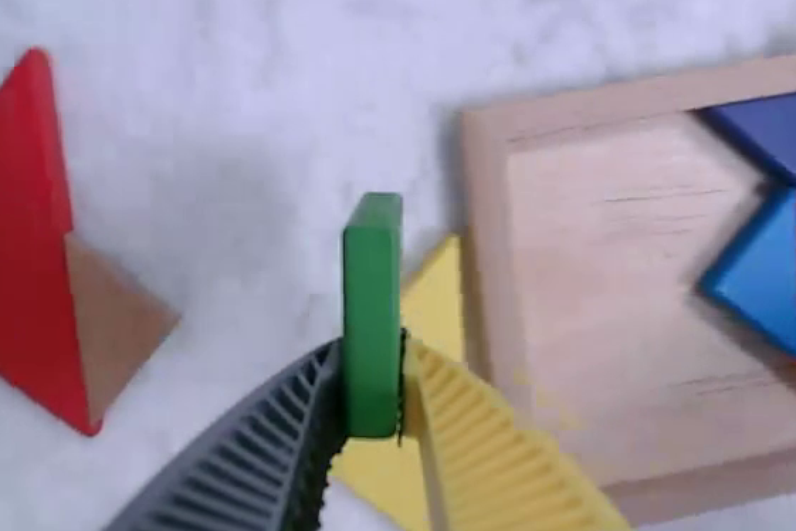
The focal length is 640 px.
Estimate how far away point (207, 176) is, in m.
0.162
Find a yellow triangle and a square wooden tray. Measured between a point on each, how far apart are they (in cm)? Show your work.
Yellow triangle: pixel (436, 313), depth ≈ 16.4 cm
Square wooden tray: pixel (493, 293), depth ≈ 16.4 cm
Gap across the image ≈ 1.5 cm
Depth gap = 16.4 − 16.4 = 0.0 cm
Total distance = √(gap across the image² + depth gap²) = √(1.5² + 0.0²) = 1.5 cm
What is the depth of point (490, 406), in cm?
10.6
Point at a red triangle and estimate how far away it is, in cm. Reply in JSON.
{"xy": [17, 212], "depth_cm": 15.1}
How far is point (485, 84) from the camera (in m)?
0.163
